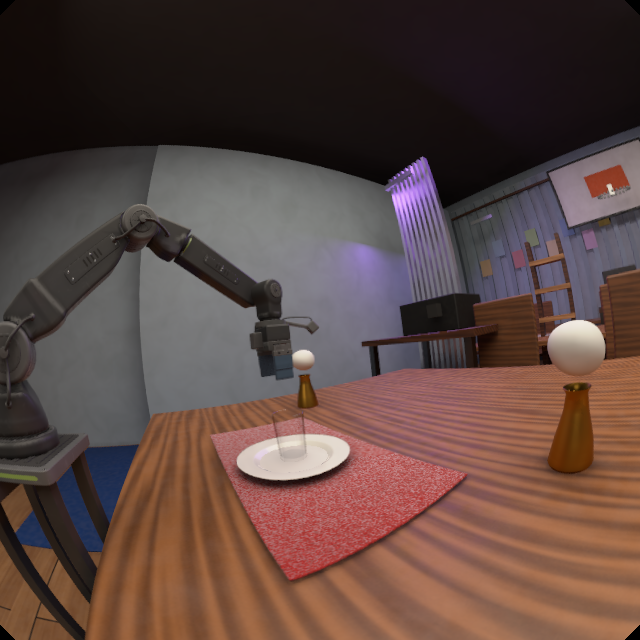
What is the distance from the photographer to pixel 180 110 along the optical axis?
2416mm

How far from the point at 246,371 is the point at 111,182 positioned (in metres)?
3.28

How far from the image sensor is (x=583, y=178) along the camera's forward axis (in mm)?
2621

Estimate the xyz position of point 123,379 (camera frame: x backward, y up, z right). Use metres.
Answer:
(-2.509, -0.706, -2.331)

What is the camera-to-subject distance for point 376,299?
3962 mm

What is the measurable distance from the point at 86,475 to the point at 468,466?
2.246 feet

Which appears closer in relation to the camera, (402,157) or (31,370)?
(31,370)

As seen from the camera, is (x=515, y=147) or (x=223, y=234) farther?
(x=515, y=147)

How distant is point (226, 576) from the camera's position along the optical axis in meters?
0.20

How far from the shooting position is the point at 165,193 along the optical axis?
259.1 cm

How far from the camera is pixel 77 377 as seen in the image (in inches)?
86.29

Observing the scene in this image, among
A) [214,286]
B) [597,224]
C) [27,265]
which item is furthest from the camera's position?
[597,224]

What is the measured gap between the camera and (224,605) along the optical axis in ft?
0.49

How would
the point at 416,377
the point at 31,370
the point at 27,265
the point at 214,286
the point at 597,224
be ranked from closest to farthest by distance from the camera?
the point at 31,370
the point at 214,286
the point at 416,377
the point at 27,265
the point at 597,224

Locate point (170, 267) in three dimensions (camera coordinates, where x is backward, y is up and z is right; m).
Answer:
(-2.574, 0.577, -1.643)

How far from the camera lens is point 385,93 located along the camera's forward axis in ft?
8.59

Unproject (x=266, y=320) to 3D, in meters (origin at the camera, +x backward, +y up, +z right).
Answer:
(-0.565, -0.001, -0.115)

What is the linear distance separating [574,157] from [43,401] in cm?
979.1

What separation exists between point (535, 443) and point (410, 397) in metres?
0.65

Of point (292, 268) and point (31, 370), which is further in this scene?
point (292, 268)

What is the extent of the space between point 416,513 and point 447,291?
2.89 m

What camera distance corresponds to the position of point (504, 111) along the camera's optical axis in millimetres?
2565

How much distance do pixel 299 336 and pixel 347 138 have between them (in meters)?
3.24
